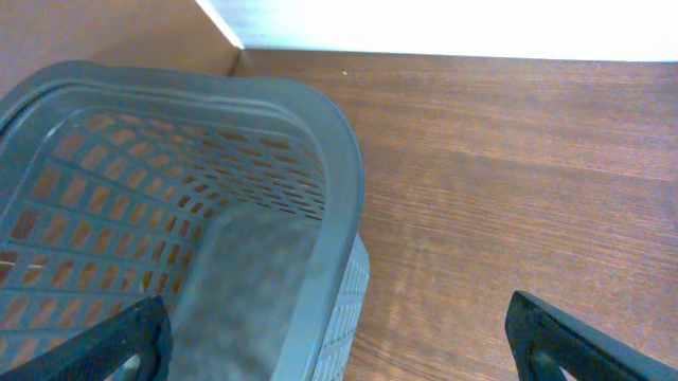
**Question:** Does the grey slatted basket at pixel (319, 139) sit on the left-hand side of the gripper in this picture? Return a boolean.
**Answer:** true

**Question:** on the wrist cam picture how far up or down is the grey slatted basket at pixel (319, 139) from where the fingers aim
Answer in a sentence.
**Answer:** In the gripper's frame, the grey slatted basket at pixel (319, 139) sits relative to its pointing line, up or down, at 2.0 centimeters up.

